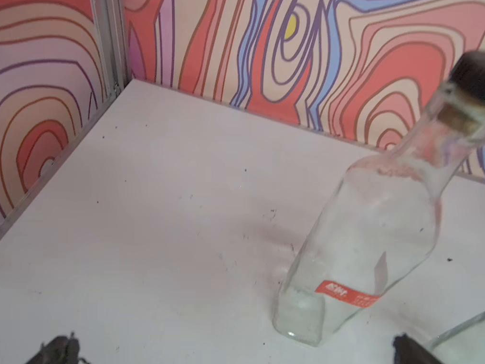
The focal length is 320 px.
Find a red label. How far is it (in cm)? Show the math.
Location: (329, 288)
Endpoints: (319, 285), (373, 303)
Apparent span = sqrt((373 - 319)^2 + (303 - 285)^2) = 57 px
True span: about 4.0 cm
Depth = focal length * true span / apparent span = 320 * 4.0 / 57 = 22.5 cm
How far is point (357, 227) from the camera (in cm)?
18.2
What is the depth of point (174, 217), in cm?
38.6
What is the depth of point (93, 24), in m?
0.480
